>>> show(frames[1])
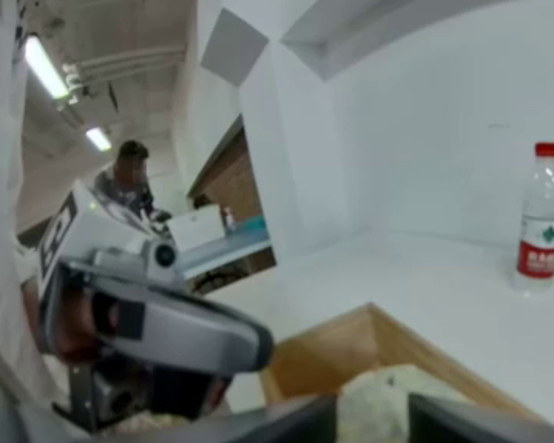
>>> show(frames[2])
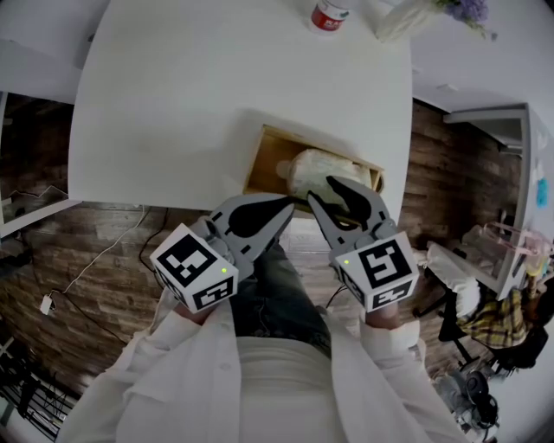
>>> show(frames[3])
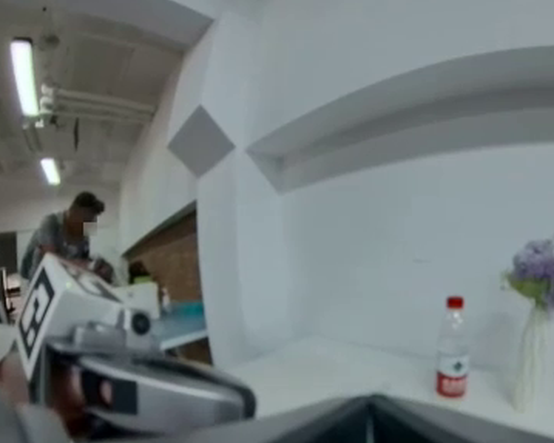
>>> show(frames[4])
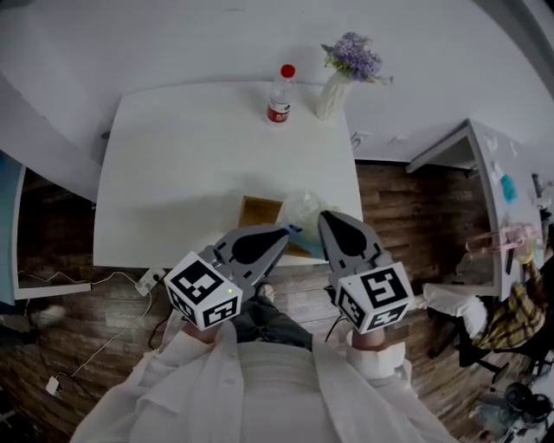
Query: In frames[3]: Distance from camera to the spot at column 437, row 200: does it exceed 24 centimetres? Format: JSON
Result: {"answer": true}
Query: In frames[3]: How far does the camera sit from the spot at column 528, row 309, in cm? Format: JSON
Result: {"answer_cm": 28.6}
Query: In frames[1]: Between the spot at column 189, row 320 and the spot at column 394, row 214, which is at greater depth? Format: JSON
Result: {"answer": "spot at column 394, row 214"}
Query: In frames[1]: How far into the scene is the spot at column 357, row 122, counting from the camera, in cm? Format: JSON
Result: {"answer_cm": 75.8}
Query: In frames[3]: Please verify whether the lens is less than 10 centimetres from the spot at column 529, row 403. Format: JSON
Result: {"answer": false}
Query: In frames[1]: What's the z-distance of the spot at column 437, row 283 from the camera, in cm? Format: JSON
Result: {"answer_cm": 32.0}
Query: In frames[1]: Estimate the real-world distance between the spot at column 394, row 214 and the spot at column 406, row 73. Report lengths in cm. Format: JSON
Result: {"answer_cm": 41.5}
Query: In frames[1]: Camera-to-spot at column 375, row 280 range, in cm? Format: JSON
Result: {"answer_cm": 40.6}
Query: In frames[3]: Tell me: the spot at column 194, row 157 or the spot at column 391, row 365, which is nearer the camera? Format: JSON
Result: {"answer": "spot at column 391, row 365"}
